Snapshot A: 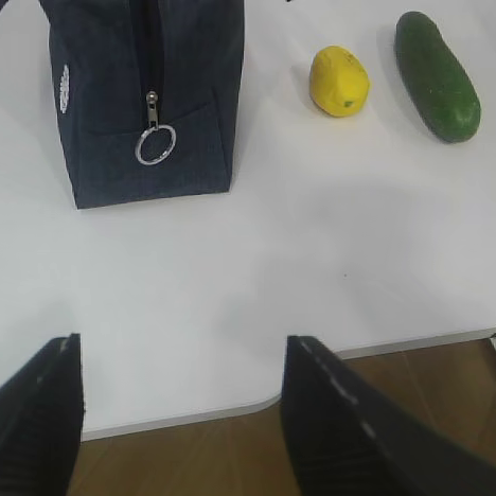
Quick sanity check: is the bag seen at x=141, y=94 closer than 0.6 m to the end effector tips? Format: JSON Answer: {"result": true}
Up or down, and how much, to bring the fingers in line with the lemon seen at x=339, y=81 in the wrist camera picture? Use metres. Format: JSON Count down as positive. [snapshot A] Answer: {"down_m": -0.035}
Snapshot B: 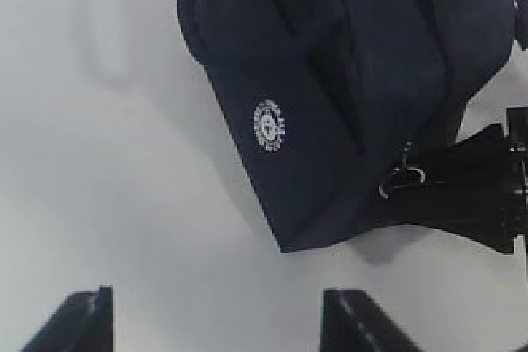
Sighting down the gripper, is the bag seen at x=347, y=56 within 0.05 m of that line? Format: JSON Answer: {"result": false}
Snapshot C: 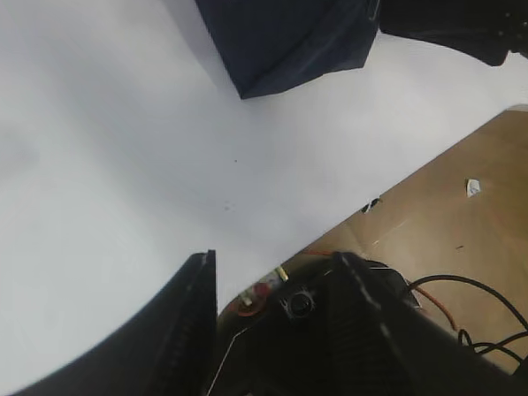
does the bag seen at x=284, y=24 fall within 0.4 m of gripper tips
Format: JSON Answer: {"result": true}
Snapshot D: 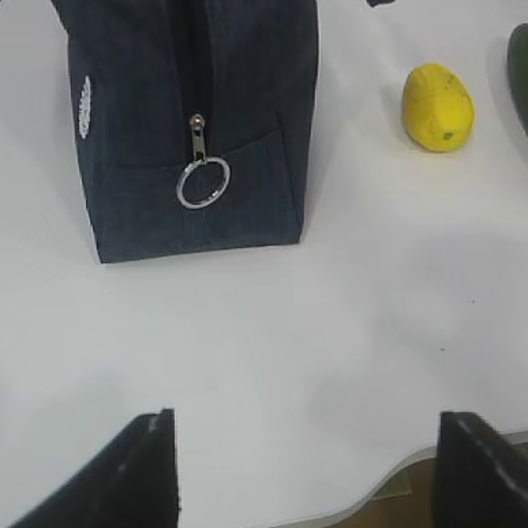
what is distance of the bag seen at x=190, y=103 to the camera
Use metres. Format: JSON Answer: {"result_m": 0.349}
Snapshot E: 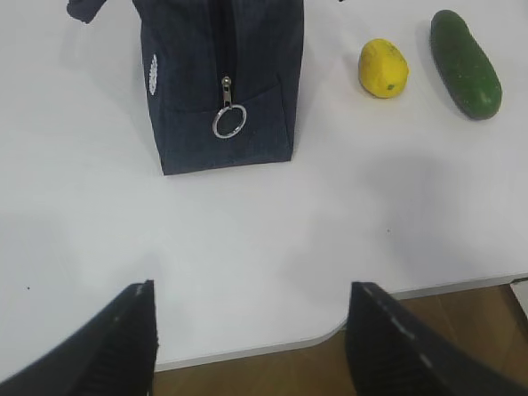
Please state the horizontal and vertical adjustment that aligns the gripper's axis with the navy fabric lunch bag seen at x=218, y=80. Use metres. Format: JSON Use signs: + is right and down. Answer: {"right_m": -0.025, "down_m": -0.035}
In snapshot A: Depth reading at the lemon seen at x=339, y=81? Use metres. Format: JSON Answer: {"result_m": 0.466}
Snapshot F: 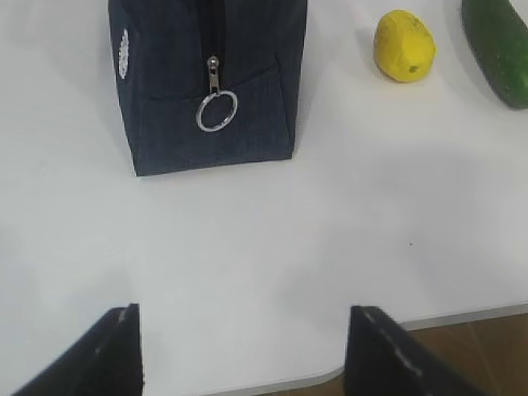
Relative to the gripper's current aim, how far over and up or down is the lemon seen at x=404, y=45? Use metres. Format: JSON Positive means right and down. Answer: {"right_m": 0.144, "down_m": -0.035}
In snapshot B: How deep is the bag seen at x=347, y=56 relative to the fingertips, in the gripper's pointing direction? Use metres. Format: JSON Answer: {"result_m": 0.323}
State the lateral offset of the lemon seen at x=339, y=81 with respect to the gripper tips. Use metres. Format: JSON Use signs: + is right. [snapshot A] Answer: {"right_m": 0.144}
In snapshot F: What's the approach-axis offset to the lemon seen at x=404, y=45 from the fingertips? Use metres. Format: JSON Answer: {"result_m": 0.385}
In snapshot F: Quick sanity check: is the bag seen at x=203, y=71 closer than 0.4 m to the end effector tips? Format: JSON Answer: {"result": true}
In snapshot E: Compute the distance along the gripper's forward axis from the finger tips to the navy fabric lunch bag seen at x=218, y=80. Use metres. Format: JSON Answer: {"result_m": 0.267}
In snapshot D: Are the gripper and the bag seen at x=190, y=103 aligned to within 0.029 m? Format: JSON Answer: {"result": false}
